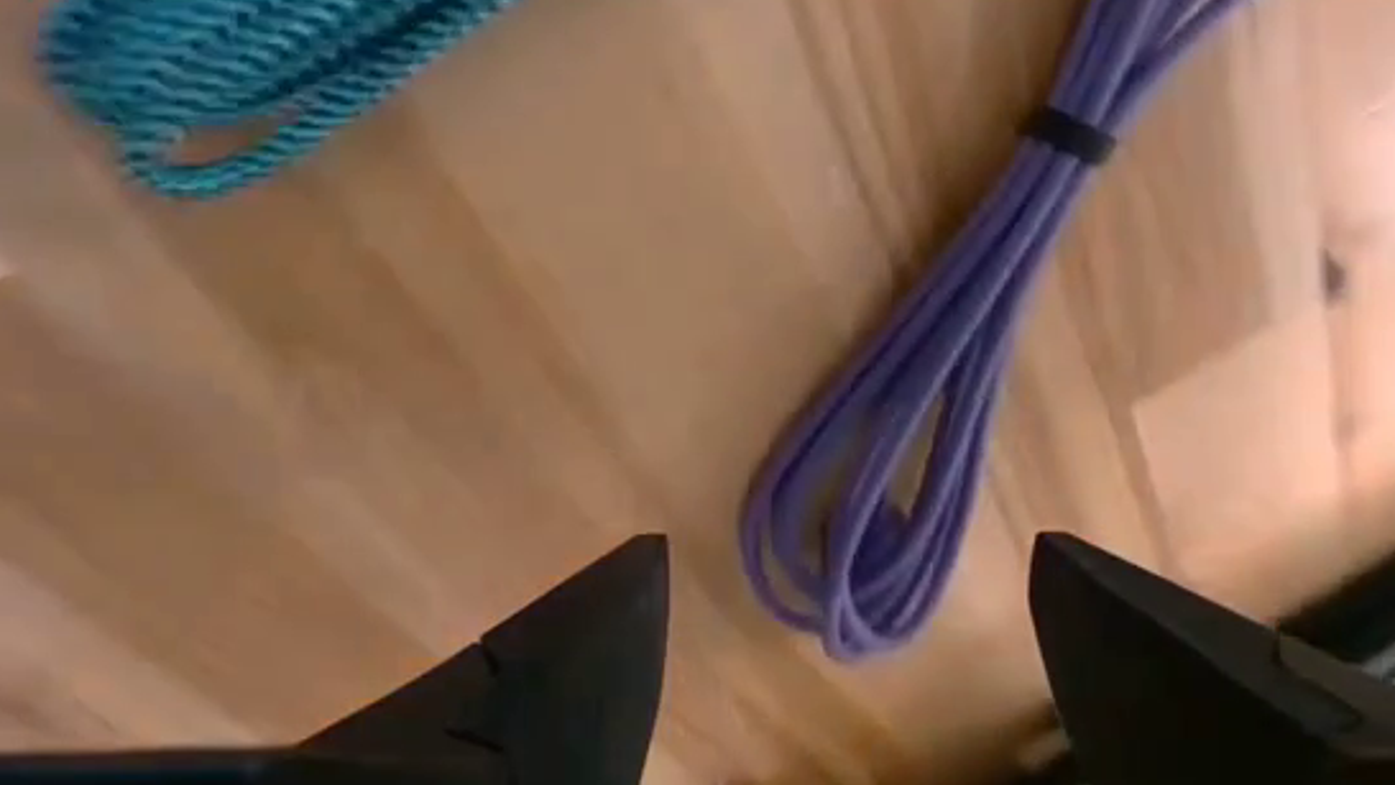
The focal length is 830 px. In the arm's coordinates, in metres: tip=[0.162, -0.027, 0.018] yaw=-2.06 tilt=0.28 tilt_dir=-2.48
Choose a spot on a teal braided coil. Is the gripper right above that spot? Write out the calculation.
Teal braided coil: pixel (272, 67)
Spot straight below the gripper: (800, 448)
Offset right in the picture ~ -0.064 m
Offset up in the picture ~ 0.059 m
Picture right, in the arm's axes = (cos(yaw), sin(yaw)) = (cos(-2.06), sin(-2.06)) = (-0.470, -0.883)
Picture up, in the arm's axes = (-sin(yaw), cos(yaw)) = (0.883, -0.470)
Move = offset right * picture right + offset up * picture up = -0.064 * (-0.470, -0.883) + 0.059 * (0.883, -0.470) = (0.082, 0.029) m
Goal = tip + move = (0.162, -0.027) + (0.082, 0.029) = (0.244, 0.002) m
Length of the move = sqrt(0.082**2 + 0.029**2) = 0.087 m
Lined up (within 0.02 m)? 0.087 >= 0.02, so no
